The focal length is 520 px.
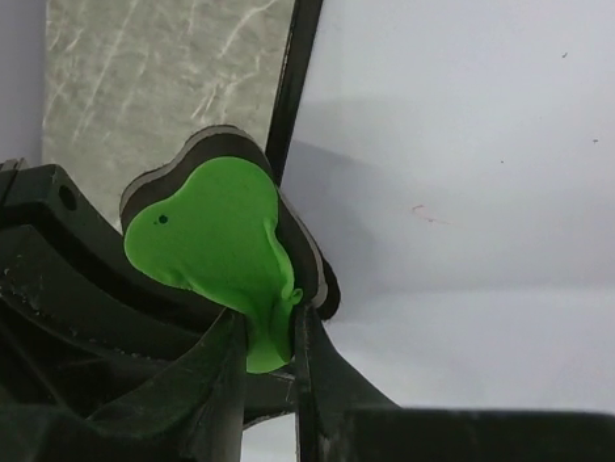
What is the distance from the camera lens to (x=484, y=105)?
0.254 metres

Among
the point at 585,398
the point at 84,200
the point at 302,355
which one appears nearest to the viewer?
the point at 302,355

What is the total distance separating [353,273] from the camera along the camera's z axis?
0.335m

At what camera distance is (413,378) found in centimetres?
32.8

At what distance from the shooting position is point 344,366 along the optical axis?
94mm

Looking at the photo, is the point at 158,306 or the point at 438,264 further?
the point at 438,264

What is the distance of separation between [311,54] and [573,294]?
19.3cm

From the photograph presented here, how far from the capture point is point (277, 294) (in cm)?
13.2

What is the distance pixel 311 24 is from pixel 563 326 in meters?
0.214

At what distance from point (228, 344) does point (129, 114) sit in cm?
38.0

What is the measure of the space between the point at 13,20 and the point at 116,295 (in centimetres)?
45.1

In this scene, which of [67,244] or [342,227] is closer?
[67,244]

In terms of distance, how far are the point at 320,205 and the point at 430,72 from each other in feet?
0.357

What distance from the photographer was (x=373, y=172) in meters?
0.304

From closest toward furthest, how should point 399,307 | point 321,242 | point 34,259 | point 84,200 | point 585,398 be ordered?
1. point 34,259
2. point 84,200
3. point 585,398
4. point 399,307
5. point 321,242

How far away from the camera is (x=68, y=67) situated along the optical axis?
47.7 centimetres

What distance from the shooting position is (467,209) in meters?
0.275

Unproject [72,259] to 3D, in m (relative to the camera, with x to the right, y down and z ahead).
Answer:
(-0.069, 0.008, 0.148)

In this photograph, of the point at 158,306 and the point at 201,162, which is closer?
the point at 201,162

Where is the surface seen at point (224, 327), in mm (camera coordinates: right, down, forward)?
(-19, 22, 116)

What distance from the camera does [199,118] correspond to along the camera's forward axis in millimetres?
383

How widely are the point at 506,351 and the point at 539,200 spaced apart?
0.087 metres

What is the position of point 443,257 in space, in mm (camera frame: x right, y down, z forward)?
(76, 15, 291)
